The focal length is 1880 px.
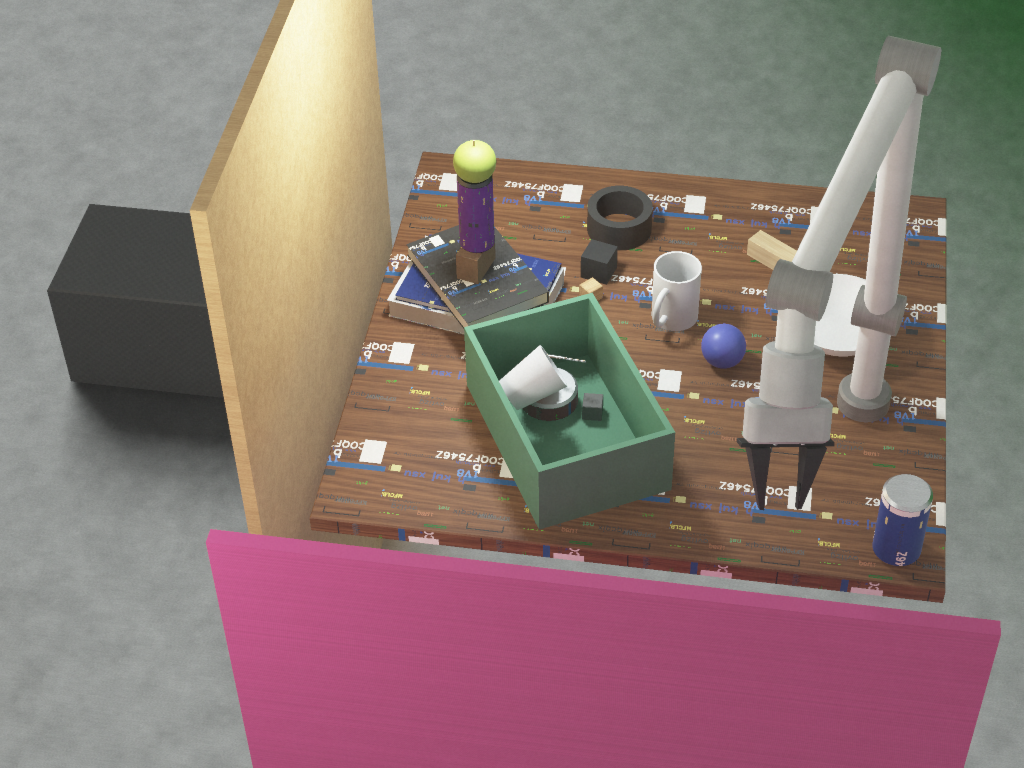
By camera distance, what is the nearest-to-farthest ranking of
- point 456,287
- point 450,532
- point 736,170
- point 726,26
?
1. point 450,532
2. point 456,287
3. point 736,170
4. point 726,26

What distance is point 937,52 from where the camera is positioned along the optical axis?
220.1 centimetres

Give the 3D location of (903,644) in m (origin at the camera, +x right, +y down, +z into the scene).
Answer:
(0.435, 0.289, 2.089)

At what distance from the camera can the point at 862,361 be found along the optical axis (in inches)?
105.32

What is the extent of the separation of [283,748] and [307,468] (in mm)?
562

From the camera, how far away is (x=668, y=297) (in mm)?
2832

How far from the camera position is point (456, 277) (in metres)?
2.87

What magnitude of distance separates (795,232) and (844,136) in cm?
146.2

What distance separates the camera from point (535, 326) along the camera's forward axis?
275.8cm

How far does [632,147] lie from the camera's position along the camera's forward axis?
440.3 cm

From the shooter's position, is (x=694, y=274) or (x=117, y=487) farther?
(x=117, y=487)

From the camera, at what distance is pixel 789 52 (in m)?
4.65

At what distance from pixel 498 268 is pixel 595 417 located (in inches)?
11.93

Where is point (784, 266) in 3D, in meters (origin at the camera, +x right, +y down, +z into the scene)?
(0.314, -0.135, 2.166)

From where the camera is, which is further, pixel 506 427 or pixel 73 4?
pixel 73 4

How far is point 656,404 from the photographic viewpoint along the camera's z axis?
2606 mm

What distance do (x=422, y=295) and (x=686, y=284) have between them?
1.324 ft
